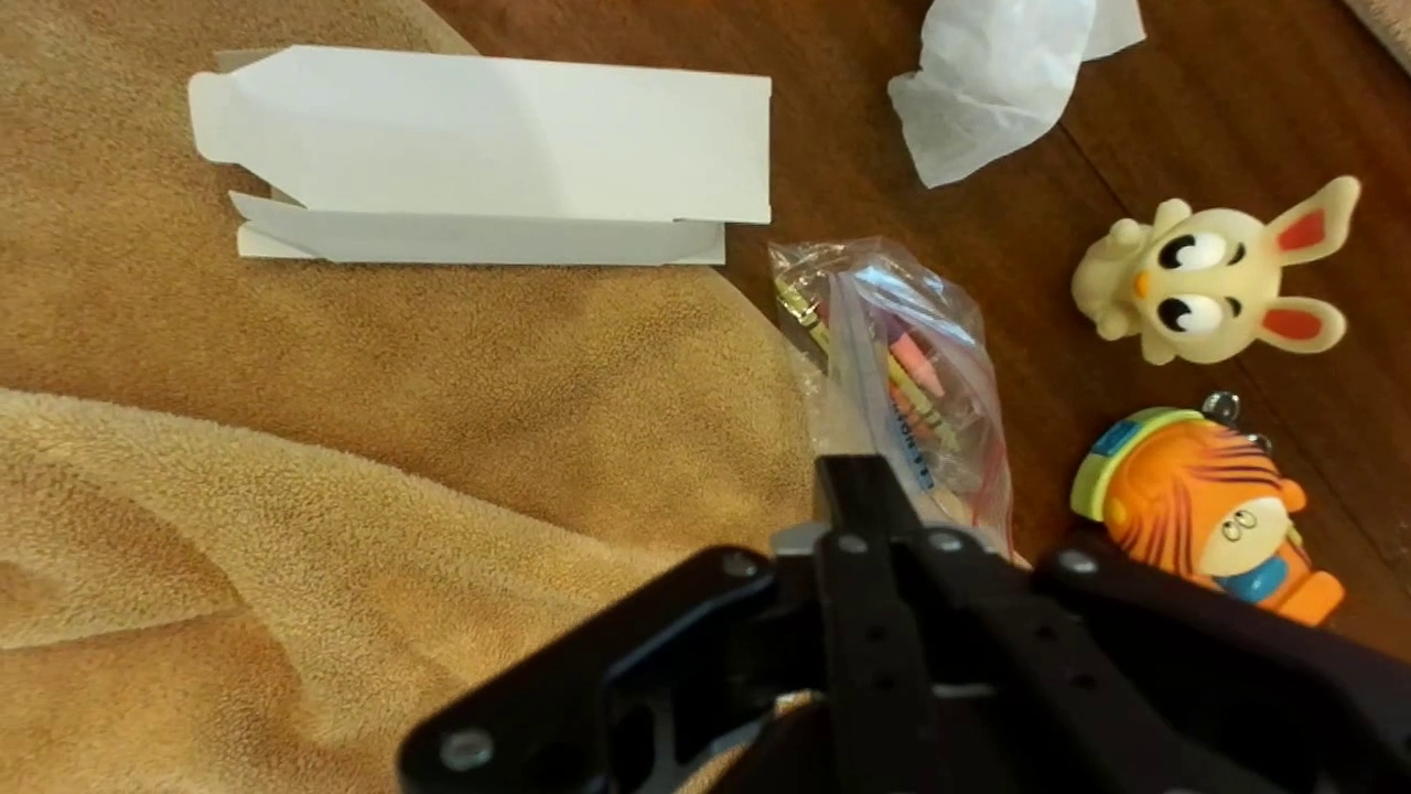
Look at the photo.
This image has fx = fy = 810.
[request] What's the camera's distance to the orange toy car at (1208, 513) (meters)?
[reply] Looks like 0.373 meters.
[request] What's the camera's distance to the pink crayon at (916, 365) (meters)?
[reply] Looks like 0.355 meters.
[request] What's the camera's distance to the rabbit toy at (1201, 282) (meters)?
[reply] Looks like 0.305 meters.
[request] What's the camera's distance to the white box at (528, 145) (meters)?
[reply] Looks like 0.286 meters.
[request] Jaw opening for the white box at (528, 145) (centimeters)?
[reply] Best guess: 7.4 centimeters.
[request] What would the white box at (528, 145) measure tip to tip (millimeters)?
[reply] Roughly 195 millimeters.
